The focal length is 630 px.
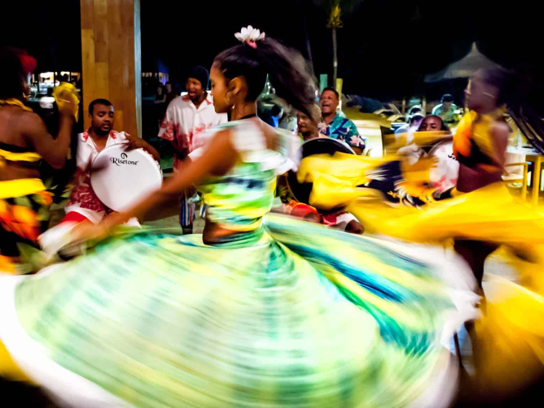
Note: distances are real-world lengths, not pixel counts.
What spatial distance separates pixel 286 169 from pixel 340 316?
0.77 m

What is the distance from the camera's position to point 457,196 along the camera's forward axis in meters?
3.46

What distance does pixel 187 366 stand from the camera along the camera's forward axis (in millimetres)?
2011

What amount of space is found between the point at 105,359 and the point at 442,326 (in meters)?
1.24

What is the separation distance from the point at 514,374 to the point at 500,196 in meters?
1.06

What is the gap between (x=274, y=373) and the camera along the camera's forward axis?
2025mm

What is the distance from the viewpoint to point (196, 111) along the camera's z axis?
6072 millimetres

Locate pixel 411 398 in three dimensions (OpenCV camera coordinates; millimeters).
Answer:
(474, 660, 2162)

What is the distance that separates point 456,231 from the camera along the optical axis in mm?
3075

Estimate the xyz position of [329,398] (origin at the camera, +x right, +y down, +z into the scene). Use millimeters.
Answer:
(183, 626, 2035)

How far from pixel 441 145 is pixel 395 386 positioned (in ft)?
7.69

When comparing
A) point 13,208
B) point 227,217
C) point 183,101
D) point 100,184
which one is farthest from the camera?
point 183,101

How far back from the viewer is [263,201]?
247cm

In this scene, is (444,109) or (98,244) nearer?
(98,244)

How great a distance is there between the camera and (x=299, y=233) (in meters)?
2.94

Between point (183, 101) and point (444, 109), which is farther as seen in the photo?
point (444, 109)

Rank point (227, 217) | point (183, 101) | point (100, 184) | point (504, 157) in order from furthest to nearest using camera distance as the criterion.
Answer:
point (183, 101), point (100, 184), point (504, 157), point (227, 217)

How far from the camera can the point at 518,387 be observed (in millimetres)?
2523

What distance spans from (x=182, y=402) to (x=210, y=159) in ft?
2.77

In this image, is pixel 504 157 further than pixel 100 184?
No

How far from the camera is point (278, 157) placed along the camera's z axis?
8.17 feet

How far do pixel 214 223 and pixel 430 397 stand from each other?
1.01 meters

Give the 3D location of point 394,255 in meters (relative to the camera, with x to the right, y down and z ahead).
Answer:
(0.53, 0.22, 2.76)
